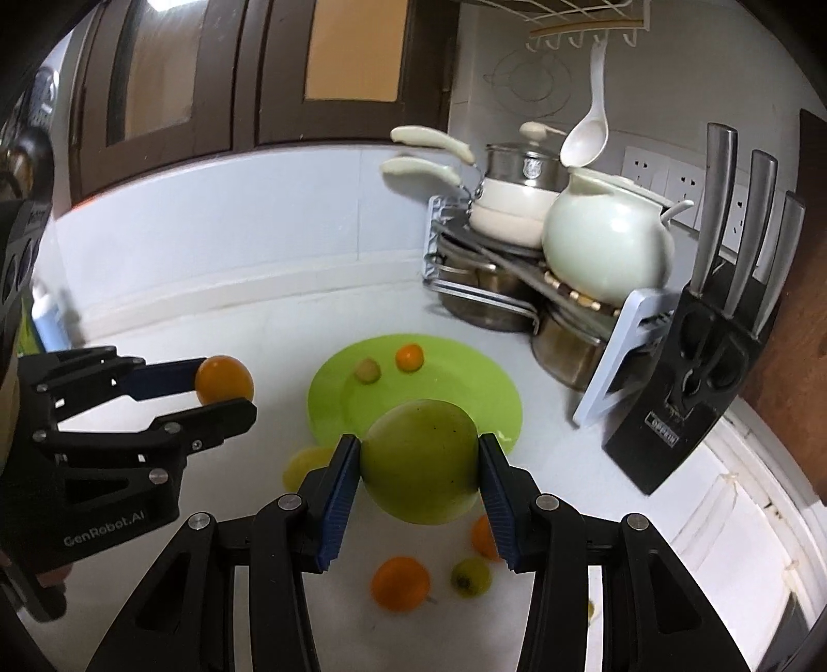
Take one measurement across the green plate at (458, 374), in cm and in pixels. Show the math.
Real size ≈ 22.7 cm
Edges: (309, 387), (519, 396)
Size in pixels = √((519 − 309)² + (396 − 387)²) = 210 px
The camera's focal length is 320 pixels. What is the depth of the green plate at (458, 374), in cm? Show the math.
Distance from the camera = focal length × real size ÷ size in pixels = 320 × 22.7 ÷ 210 = 34.6 cm
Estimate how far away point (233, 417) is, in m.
0.127
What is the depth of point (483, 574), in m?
0.178
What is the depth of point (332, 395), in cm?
32.4
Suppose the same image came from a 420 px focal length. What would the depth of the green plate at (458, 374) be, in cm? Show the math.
Distance from the camera = focal length × real size ÷ size in pixels = 420 × 22.7 ÷ 210 = 45.4 cm
